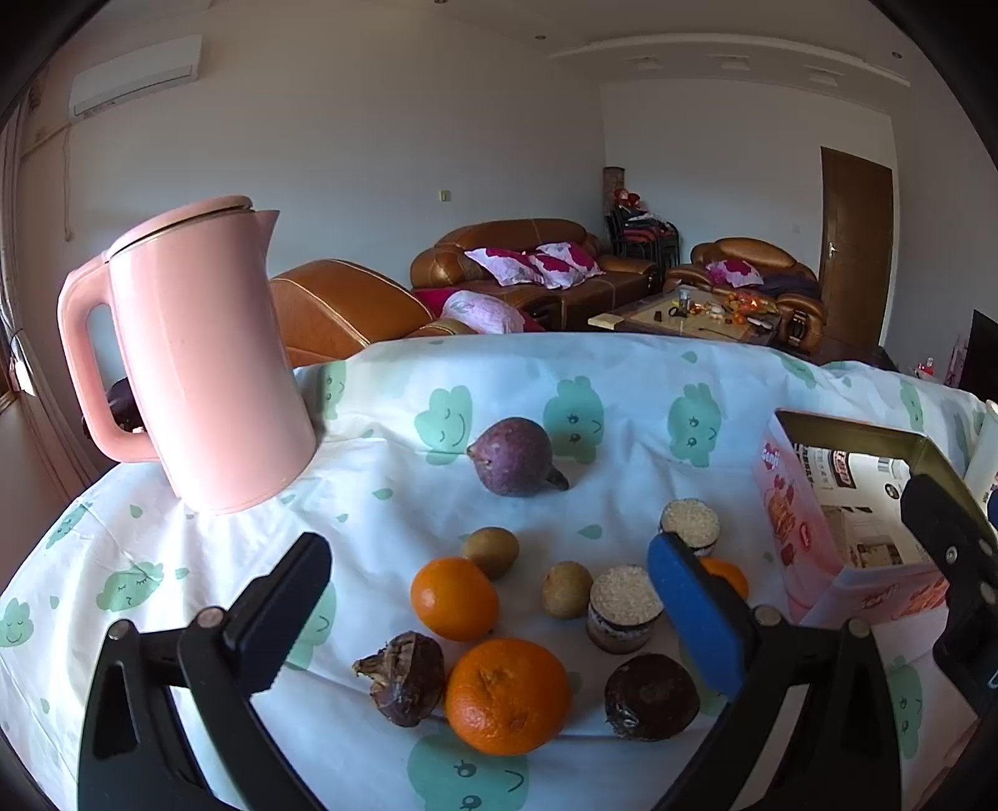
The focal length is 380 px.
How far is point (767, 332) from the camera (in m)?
1.48
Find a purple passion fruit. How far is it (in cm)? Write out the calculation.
Position in the image: (513, 457)
Endpoints: (497, 421), (530, 496)
Size in the image = √((530 - 497)² + (496 - 421)²) = 82 px
Real size ≈ 4.8 cm
Depth = focal length · real size / size in the image = 380 · 4.8 / 82 = 22.2 cm
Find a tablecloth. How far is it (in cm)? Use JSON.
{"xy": [387, 500], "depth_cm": 23.1}
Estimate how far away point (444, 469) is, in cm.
26.6
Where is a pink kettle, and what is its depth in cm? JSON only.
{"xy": [200, 356], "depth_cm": 18.8}
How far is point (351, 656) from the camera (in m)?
0.14
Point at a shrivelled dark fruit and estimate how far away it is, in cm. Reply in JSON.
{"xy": [406, 677], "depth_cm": 10.9}
